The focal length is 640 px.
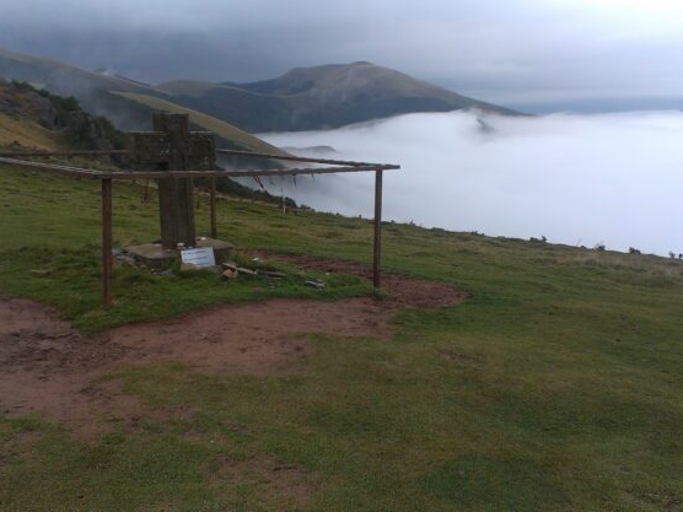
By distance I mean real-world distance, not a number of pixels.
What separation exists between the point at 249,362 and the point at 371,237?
16.9m

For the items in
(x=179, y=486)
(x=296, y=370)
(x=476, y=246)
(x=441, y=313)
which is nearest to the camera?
(x=179, y=486)

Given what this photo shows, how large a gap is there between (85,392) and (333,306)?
4957mm

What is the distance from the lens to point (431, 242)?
26453 millimetres

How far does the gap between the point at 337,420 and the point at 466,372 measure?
236 cm

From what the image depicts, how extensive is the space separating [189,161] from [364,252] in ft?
22.8

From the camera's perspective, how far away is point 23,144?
37.1 metres

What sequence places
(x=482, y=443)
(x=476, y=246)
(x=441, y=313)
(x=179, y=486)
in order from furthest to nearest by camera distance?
(x=476, y=246) > (x=441, y=313) > (x=482, y=443) > (x=179, y=486)

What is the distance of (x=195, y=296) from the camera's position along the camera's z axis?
423 inches

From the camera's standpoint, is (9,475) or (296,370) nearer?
(9,475)

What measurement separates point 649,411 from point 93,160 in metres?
38.6

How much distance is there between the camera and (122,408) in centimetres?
685

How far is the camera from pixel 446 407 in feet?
23.9

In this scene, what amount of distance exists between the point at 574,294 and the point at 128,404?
35.7 feet

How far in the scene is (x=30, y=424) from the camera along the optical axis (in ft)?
21.0

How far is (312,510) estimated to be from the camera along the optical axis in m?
5.15

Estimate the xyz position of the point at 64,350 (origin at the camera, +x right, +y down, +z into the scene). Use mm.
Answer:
(-3725, 1273, 8601)

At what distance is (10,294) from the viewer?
1092 cm

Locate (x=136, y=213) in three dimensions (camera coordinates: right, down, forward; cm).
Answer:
(-726, -152, 2270)

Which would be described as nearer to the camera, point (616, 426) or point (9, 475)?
point (9, 475)

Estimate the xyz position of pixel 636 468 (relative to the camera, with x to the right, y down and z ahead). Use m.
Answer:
(2.87, 2.06, 6.20)

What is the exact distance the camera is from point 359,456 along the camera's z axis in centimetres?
603

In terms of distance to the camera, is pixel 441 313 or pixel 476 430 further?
pixel 441 313
